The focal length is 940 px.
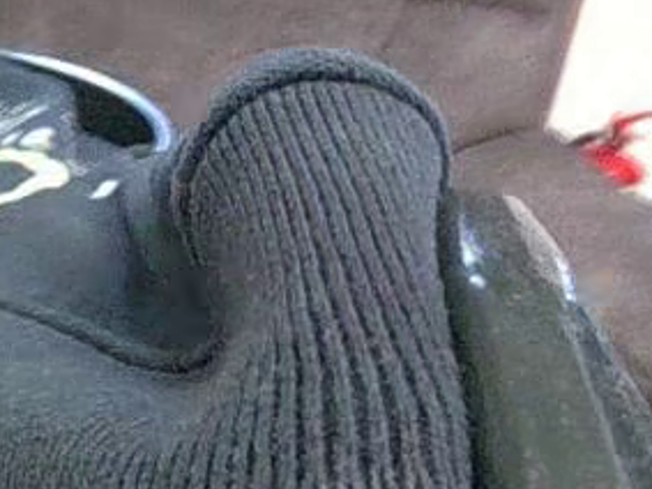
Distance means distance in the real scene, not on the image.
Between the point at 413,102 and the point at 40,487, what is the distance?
0.050m

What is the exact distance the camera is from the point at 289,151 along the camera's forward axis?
0.264 feet

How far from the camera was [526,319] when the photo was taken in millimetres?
68

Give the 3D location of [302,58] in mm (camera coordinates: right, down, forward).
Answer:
(-2, -18, 91)

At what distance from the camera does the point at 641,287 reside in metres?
0.940

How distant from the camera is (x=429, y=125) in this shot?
96mm

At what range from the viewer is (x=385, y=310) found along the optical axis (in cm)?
6.5

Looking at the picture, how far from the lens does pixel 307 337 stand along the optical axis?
6.3cm

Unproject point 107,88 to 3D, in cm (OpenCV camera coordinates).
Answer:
(-14.7, -10.4, 62.9)

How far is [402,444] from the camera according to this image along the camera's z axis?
0.192 ft

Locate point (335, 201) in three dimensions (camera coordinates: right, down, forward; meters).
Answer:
(0.001, -0.003, 0.075)

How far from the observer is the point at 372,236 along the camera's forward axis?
0.236 ft

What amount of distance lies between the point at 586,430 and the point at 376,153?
0.031 m

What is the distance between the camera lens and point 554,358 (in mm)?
65
